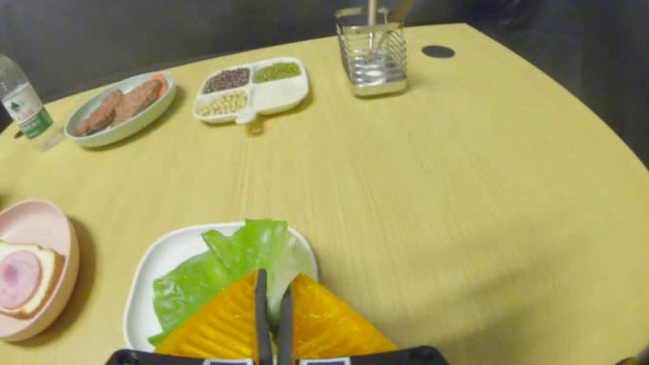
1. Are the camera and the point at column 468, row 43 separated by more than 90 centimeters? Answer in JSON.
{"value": false}
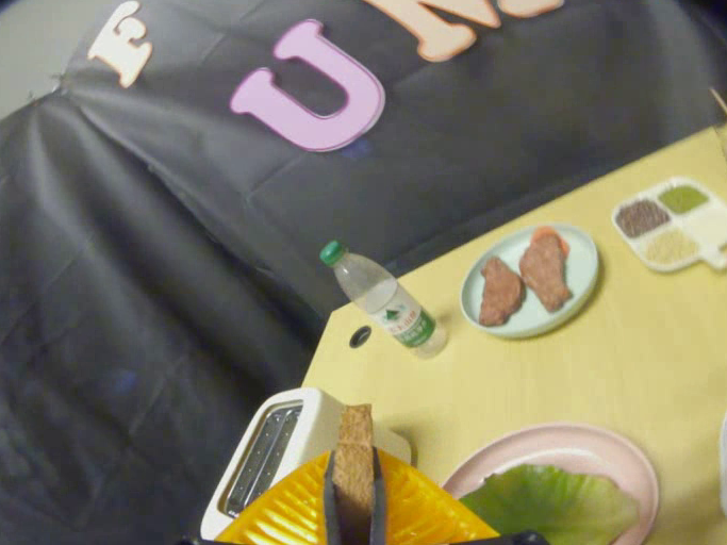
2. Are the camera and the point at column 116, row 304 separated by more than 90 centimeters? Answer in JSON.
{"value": false}
